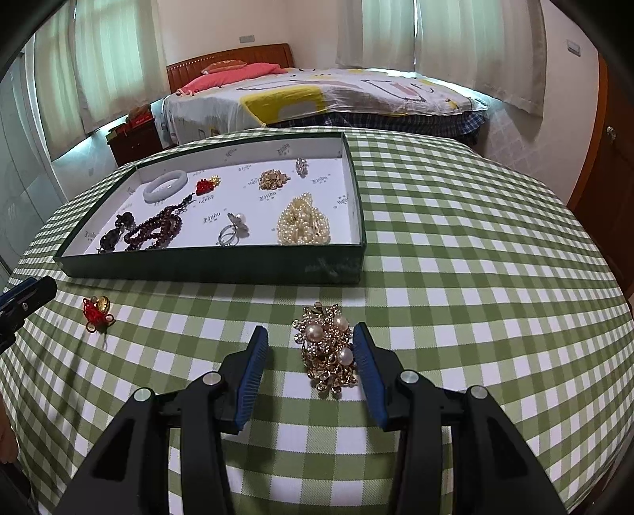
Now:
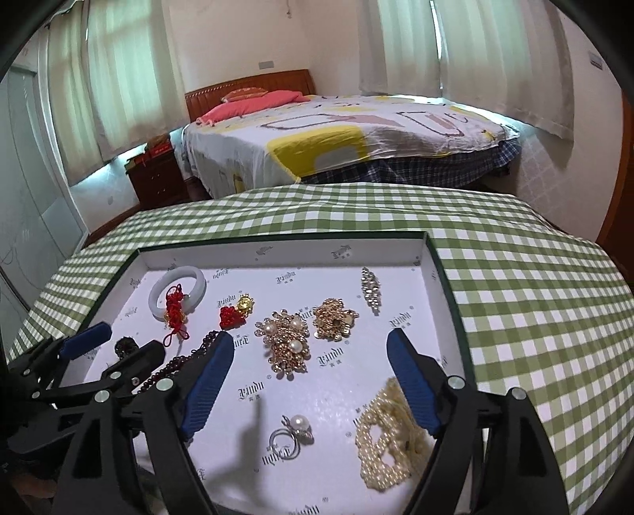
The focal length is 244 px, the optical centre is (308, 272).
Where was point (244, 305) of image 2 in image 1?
[213, 180]
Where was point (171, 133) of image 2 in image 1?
[152, 104]
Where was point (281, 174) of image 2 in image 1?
[251, 121]
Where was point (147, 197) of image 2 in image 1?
hidden
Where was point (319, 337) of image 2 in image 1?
[261, 188]
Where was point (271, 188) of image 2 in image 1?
[241, 131]
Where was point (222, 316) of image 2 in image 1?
[198, 185]
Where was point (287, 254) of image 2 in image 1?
[246, 153]
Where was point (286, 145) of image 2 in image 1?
[255, 99]
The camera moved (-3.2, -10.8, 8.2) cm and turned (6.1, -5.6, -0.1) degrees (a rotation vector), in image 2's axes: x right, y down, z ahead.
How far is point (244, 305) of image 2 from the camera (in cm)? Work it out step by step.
Match in image 1: (213, 180)
Lens distortion: too large to triangulate
Depth by eye ≈ 19.8 cm
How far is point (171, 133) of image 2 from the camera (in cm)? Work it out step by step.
Match in image 1: (152, 104)
Lens distortion: too large to triangulate
Depth by eye ≈ 168.7 cm
